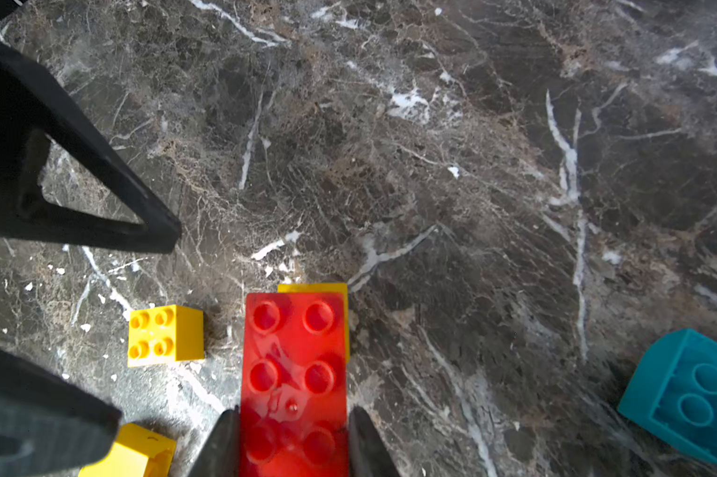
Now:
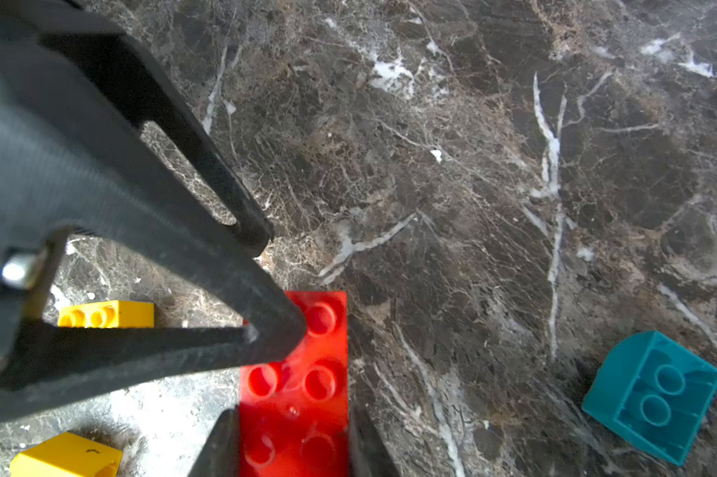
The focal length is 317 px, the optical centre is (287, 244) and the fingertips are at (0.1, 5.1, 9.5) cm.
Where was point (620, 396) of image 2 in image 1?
[654, 394]
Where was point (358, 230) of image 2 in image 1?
[382, 242]
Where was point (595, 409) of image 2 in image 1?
[630, 410]
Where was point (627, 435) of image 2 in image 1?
[670, 438]
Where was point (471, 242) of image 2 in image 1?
[491, 249]
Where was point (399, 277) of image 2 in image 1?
[422, 284]
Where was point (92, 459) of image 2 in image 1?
[152, 445]
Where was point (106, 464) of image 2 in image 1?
[164, 449]
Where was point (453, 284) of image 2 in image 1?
[476, 289]
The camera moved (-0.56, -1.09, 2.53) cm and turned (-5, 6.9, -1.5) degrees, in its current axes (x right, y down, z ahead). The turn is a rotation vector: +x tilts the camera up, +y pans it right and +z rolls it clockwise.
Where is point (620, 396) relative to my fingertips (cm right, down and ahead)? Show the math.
Match in image 1: (654, 394)
Lens distortion: small
Without the rotation = (654, 394) rotated by (5, -6.9, 1.5) degrees = (562, 354)
Parallax in x = 562 - 620 = -58 px
Pixels from centre = 562 - 287 = 275 px
Depth = (focal length * move right - pixels from centre * move ahead) / parallax = (317 * (-0.56) - 275 * 2.53) / (-58) = (-177.52 - 695.75) / (-58) = -873.27 / (-58) = 15.1 cm
Right of the camera ~ 15.9 cm
Down from the camera ~ 6.8 cm
Offset = (right, down, depth) - fingertips = (15.9, 6.8, 15.1) - (0.1, 5.1, 9.5) = (15.8, 1.7, 5.6) cm
Is that point where the fingertips would close? no
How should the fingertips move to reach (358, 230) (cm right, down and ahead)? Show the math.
Match in image 1: (382, 242)
Lens distortion: small
Without the rotation = (382, 242) rotated by (5, -6.9, 1.5) degrees = (342, 217)
Parallax in x = 342 - 358 = -16 px
Pixels from centre = 342 - 287 = 55 px
Depth = (focal length * move right - pixels from centre * move ahead) / parallax = (317 * (-0.56) - 55 * 2.53) / (-16) = (-177.52 - 139.15) / (-16) = -316.67 / (-16) = 19.8 cm
Right of the camera = (x - centre x) * depth / focal length = (358 - 287) * 19.8 / 317 = 4.4 cm
Down from the camera = (y - centre y) * depth / focal length = (230 - 244) * 19.8 / 317 = -0.9 cm
Offset = (right, down, depth) - fingertips = (4.4, -0.9, 19.8) - (0.1, 5.1, 9.5) = (4.3, -6.0, 10.3) cm
Is that point where the fingertips would close? no
